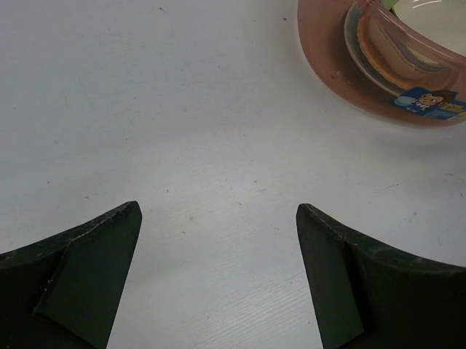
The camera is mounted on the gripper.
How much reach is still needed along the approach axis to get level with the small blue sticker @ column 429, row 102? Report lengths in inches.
Roughly 9.6 in.

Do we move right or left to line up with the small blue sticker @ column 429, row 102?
The small blue sticker @ column 429, row 102? right.

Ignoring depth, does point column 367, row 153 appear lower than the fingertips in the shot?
No.

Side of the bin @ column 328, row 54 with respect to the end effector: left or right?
The bin @ column 328, row 54? right.

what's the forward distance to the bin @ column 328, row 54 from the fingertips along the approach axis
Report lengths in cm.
Roughly 38.2 cm.

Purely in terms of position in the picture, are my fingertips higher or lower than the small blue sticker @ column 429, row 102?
In the picture, the fingertips appear lower than the small blue sticker @ column 429, row 102.

